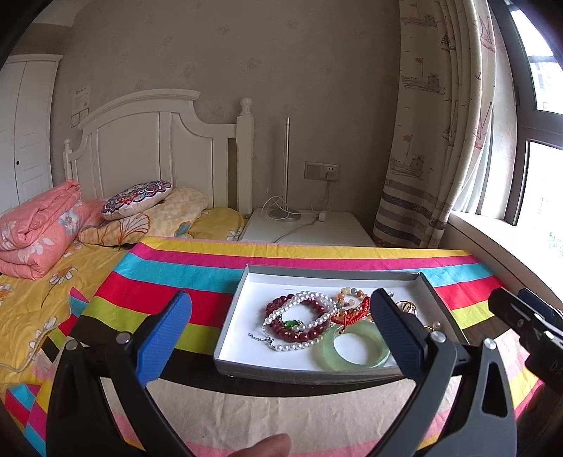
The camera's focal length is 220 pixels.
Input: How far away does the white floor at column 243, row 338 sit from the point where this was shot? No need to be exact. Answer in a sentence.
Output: The white floor at column 243, row 338 is at a depth of 9 in.
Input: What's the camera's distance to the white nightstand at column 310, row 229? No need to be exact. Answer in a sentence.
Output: The camera is separated from the white nightstand at column 310, row 229 by 35 in.
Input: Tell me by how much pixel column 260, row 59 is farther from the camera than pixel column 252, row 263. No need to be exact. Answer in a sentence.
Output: Pixel column 260, row 59 sits deeper in the scene than pixel column 252, row 263, by 18 in.
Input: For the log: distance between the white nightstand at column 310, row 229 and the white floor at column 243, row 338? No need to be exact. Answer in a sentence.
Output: The distance of the white nightstand at column 310, row 229 from the white floor at column 243, row 338 is about 28 in.
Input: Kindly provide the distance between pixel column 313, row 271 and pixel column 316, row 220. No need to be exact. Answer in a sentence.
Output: In the real scene, pixel column 313, row 271 and pixel column 316, row 220 are separated by 27 in, point to point.
